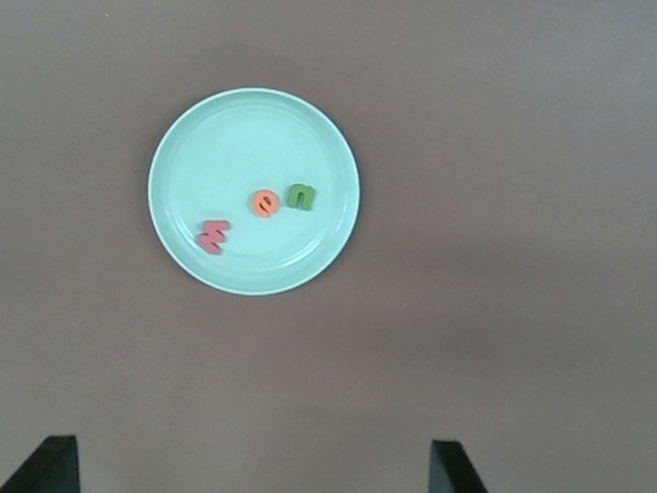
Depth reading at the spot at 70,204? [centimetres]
about 57.1 centimeters
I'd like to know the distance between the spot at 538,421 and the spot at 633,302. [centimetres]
about 16.7 centimeters
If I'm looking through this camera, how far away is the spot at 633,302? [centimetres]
about 65.8 centimeters
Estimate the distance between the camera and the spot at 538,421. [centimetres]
about 68.8 centimeters
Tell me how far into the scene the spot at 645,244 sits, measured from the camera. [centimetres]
about 64.0 centimeters
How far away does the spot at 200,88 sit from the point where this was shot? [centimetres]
about 55.2 centimeters
